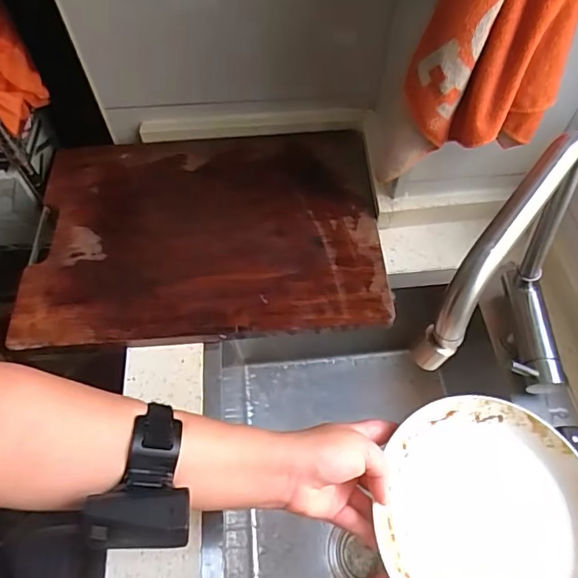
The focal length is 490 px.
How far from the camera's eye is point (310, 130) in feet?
2.62

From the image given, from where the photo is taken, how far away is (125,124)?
77.2 centimetres

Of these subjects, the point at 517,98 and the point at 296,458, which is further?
the point at 517,98

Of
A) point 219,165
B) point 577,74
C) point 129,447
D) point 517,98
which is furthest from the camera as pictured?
point 219,165

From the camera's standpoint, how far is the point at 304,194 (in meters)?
0.72

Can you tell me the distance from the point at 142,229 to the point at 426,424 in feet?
1.48

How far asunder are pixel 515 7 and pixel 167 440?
44.7cm

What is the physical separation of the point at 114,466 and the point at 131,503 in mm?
31

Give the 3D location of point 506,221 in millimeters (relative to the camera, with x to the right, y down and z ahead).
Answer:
(158, -50, 354)

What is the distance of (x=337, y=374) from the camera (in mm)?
860

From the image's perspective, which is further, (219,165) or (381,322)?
(219,165)

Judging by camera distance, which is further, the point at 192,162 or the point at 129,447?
the point at 192,162

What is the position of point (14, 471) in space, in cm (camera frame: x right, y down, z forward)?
(-18.5, 12.1, 35.1)

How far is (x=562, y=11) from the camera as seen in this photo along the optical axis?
397mm

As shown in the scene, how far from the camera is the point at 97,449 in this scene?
36.8 centimetres

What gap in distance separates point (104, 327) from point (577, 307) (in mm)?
598

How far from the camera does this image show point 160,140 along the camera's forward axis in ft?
2.58

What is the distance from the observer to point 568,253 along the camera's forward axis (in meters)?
0.64

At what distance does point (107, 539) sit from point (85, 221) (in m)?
0.49

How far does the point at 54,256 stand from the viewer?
0.69 m

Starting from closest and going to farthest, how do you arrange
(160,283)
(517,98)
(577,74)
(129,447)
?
(129,447) < (517,98) < (577,74) < (160,283)

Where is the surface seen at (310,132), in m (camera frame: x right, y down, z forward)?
(0.036, -0.263, 0.799)

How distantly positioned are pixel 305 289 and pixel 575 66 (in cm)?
41.1
